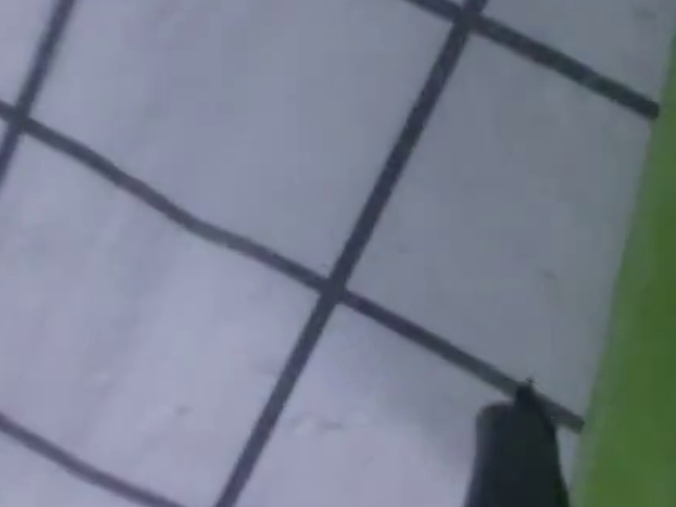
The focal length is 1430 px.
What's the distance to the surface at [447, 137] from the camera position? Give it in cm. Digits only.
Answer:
19.4
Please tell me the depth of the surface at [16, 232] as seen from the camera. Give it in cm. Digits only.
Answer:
21.4
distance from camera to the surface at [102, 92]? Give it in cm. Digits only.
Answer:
20.5
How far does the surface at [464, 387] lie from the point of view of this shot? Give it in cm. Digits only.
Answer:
20.3
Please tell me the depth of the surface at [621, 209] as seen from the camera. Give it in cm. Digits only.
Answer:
19.1
